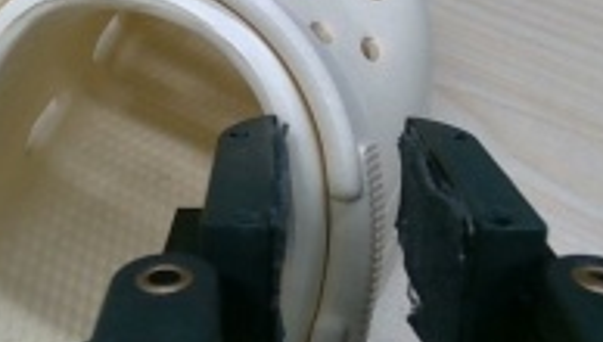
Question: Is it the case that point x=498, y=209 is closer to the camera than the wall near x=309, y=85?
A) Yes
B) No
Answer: A)

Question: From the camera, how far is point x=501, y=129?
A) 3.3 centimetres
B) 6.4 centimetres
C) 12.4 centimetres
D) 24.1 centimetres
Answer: D)

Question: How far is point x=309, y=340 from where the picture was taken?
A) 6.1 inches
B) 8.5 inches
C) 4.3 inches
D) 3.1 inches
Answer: C)

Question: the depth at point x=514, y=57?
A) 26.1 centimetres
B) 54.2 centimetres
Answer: A)

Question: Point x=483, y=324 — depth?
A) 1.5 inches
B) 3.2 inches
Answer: B)

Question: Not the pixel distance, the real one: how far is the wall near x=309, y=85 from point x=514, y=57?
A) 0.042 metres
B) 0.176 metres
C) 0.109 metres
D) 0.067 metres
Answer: B)

